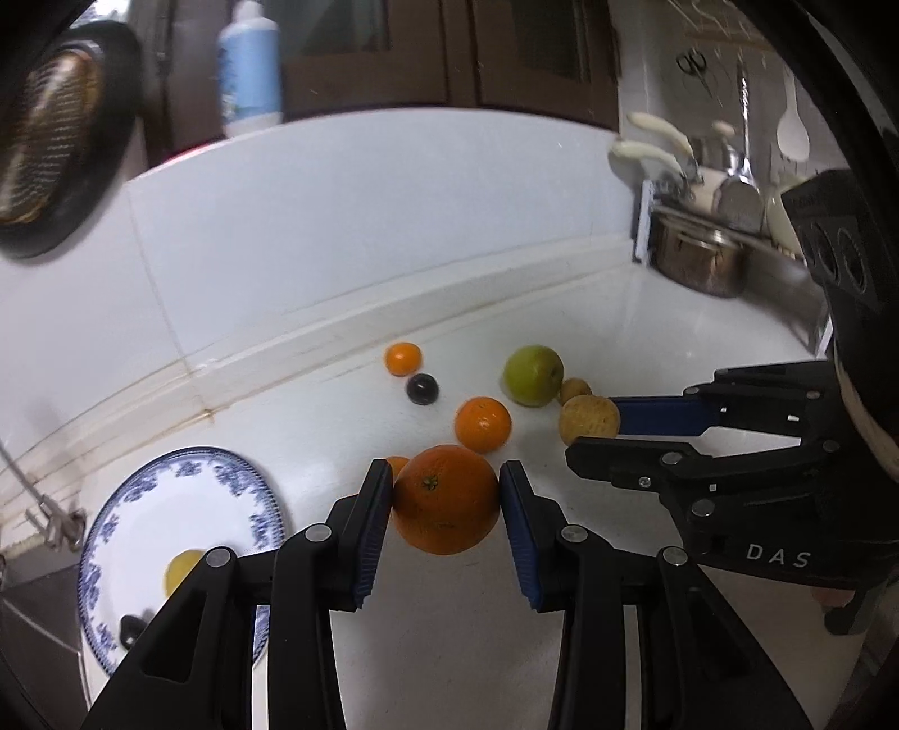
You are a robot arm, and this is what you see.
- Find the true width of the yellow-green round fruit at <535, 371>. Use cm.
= 4.7
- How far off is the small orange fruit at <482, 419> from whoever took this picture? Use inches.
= 9.0
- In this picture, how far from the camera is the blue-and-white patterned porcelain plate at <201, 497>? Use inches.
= 8.1
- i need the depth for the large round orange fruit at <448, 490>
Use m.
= 0.111
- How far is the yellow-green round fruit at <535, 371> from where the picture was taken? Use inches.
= 9.9
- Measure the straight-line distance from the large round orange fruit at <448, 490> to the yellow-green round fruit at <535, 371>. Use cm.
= 16.2
